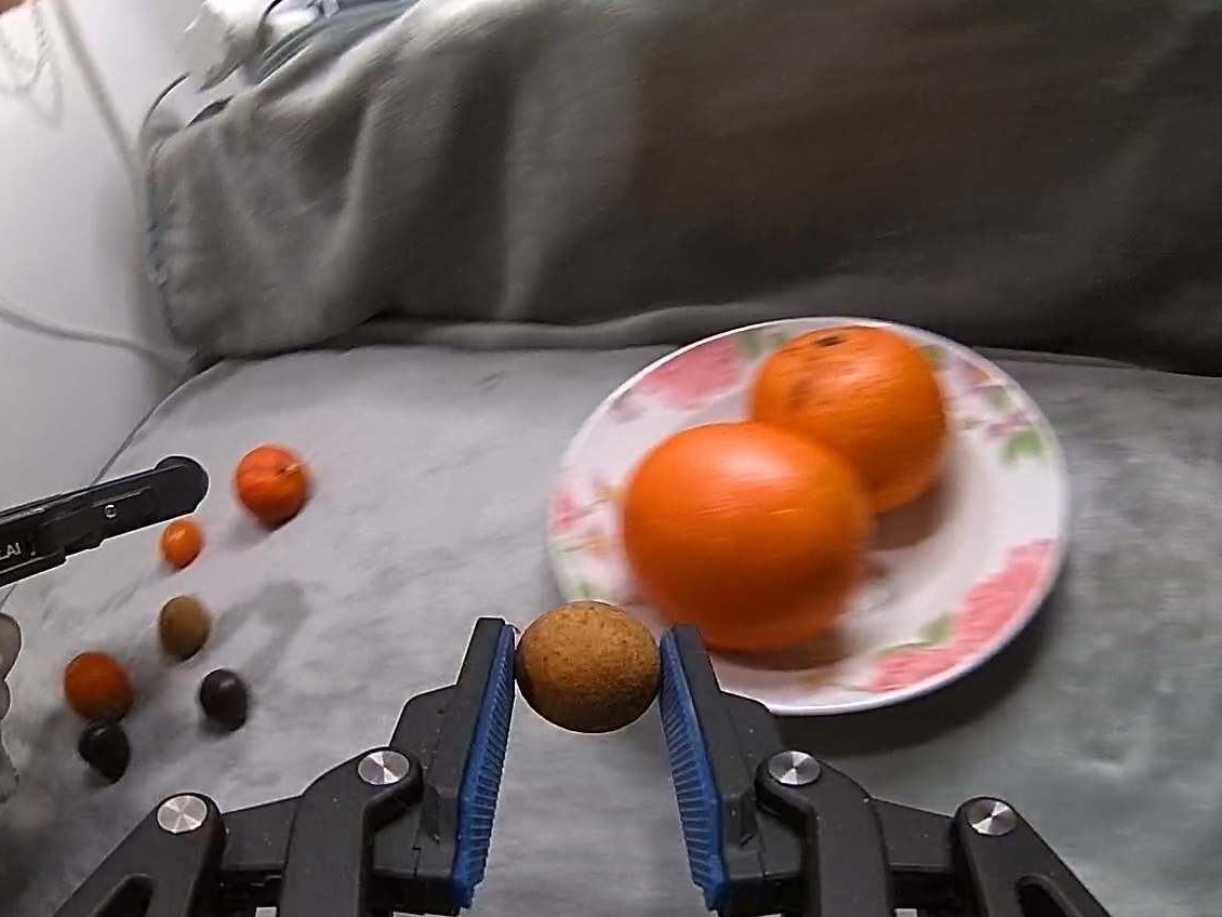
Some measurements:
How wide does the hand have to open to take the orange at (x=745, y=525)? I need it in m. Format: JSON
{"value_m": 0.069}
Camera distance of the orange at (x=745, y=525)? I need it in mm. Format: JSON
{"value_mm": 165}
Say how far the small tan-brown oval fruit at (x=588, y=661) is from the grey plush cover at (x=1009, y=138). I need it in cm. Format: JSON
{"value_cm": 26.4}
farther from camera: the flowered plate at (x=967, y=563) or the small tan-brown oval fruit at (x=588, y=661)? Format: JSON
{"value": "flowered plate"}
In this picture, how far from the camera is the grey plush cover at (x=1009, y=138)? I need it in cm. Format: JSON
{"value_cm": 20.8}
